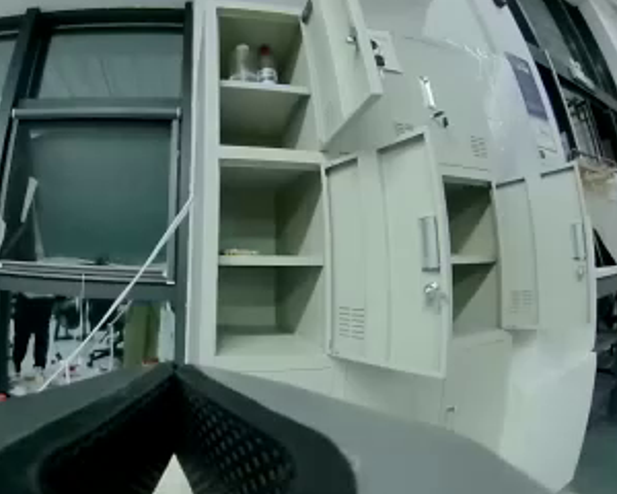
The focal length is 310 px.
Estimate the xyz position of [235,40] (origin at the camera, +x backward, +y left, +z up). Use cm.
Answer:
(-79.9, 17.3, 61.2)

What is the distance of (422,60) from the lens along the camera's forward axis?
893 mm

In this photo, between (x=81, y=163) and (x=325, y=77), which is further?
(x=81, y=163)

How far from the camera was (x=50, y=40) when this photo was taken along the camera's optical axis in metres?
1.078

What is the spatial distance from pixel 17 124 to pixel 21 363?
3.867ft

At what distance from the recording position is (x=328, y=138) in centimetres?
68.2

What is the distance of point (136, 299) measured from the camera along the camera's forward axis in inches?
44.40

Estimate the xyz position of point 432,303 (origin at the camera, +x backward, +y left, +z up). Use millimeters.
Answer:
(-546, -208, -93)

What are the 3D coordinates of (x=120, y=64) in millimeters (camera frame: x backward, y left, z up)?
(-1235, 901, 964)

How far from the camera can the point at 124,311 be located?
1157 millimetres

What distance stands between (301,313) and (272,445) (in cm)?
79.8

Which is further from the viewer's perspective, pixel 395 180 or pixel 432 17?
pixel 432 17

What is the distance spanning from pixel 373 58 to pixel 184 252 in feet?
3.287

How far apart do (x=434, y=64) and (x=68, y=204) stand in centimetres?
153.4

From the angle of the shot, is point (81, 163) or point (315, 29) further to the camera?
point (81, 163)

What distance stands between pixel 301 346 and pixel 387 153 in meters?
0.463

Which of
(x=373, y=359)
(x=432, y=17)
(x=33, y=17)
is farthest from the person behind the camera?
(x=432, y=17)

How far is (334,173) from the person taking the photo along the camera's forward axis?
719mm

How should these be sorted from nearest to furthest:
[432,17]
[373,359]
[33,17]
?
[373,359] < [33,17] < [432,17]

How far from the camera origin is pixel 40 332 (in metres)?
1.027

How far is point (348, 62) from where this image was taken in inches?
22.48

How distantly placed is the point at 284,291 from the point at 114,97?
1136mm

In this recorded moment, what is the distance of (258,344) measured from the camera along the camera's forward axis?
0.754 meters
